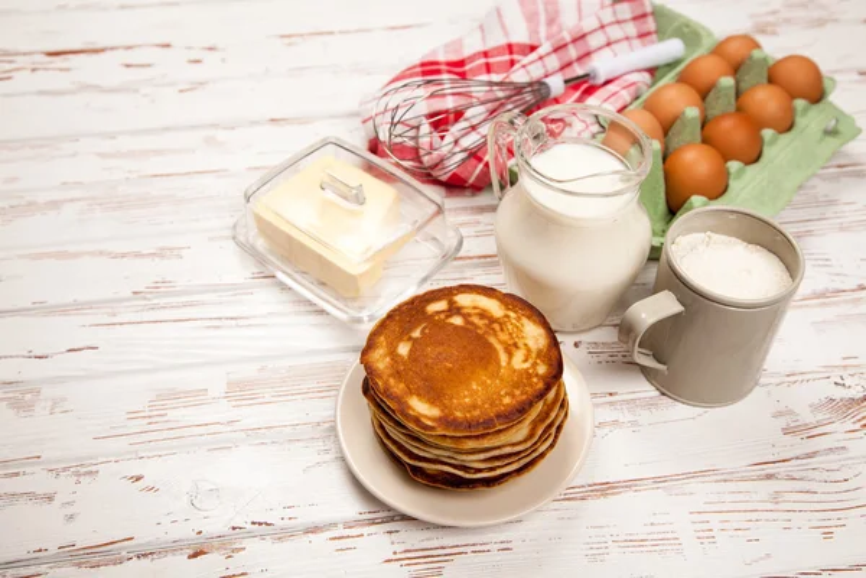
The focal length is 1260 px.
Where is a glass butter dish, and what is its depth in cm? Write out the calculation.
Pixel: (347, 230)
Opposite edges: (246, 201), (451, 259)
Size in the image = √((451 − 246)² + (259 − 201)²) = 213 px
Real size ≈ 15.1 cm
Distance = focal length × real size / size in the image = 1260 × 15.1 / 213 = 89.3 cm
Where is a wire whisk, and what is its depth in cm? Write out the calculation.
Pixel: (474, 104)
Opposite edges: (378, 139), (681, 46)
Size in the image = √((681 − 378)² + (139 − 46)²) = 317 px
Real size ≈ 24.8 cm
Distance = focal length × real size / size in the image = 1260 × 24.8 / 317 = 98.6 cm
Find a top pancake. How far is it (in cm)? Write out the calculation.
Pixel: (462, 360)
Opposite edges: (362, 363), (560, 356)
Size in the image = √((560 − 362)² + (363 − 356)²) = 198 px
Real size ≈ 11.6 cm
Distance = focal length × real size / size in the image = 1260 × 11.6 / 198 = 73.8 cm
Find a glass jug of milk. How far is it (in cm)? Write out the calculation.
Pixel: (569, 208)
Opposite edges: (563, 104), (578, 330)
Size in the image = √((578 − 563)² + (330 − 104)²) = 226 px
Real size ≈ 14.7 cm
Distance = focal length × real size / size in the image = 1260 × 14.7 / 226 = 82.0 cm
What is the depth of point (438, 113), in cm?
98.4
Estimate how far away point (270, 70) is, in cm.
108.6
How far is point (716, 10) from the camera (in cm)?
115.2
